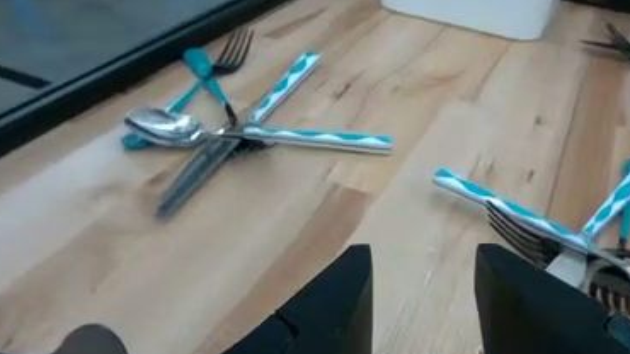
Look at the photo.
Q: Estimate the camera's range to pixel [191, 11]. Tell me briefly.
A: That's 2923 mm.
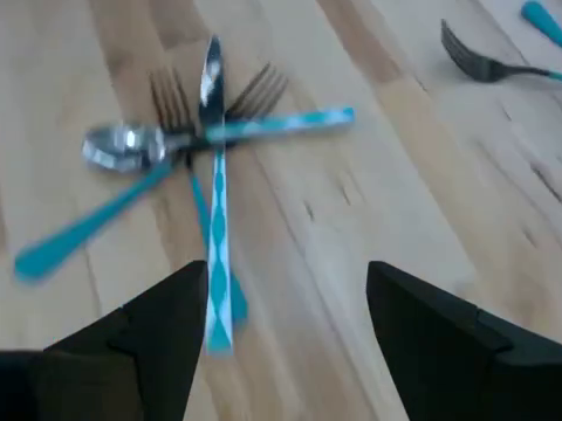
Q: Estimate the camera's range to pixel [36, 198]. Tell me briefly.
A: That's 231 mm.
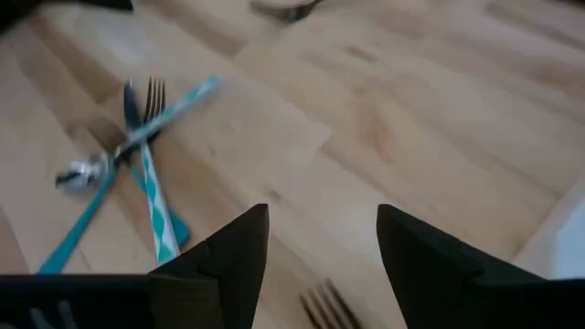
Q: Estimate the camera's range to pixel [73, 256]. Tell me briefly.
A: That's 254 mm.
